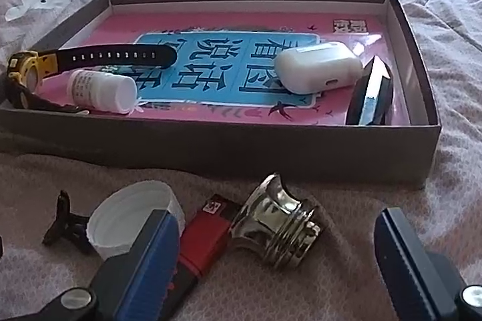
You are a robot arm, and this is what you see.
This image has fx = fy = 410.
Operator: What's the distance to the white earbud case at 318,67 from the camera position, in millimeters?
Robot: 269
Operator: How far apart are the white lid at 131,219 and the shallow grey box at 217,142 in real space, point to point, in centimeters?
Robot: 6.0
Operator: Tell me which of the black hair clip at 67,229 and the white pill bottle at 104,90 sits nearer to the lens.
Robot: black hair clip
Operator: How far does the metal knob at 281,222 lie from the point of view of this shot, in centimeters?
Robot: 17.4
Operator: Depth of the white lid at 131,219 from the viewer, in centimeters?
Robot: 18.9
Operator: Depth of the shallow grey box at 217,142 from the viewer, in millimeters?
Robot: 210
